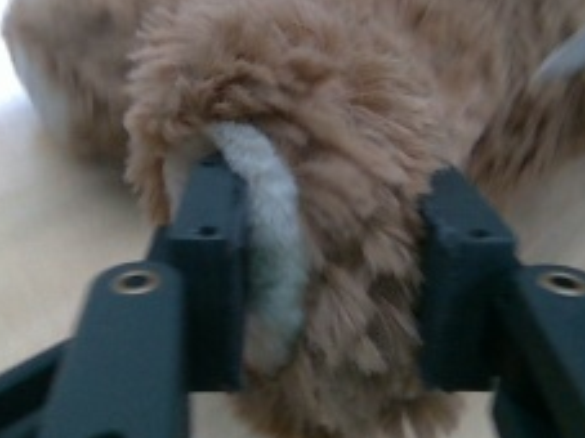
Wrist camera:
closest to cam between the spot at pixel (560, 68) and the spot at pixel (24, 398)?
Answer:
The spot at pixel (24, 398).
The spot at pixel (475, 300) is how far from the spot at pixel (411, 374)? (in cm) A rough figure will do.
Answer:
2 cm.
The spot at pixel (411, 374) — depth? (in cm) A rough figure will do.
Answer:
9 cm.
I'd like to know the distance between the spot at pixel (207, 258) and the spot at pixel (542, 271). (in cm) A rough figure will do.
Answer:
5 cm.
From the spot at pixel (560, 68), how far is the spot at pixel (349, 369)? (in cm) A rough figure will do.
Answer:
11 cm.
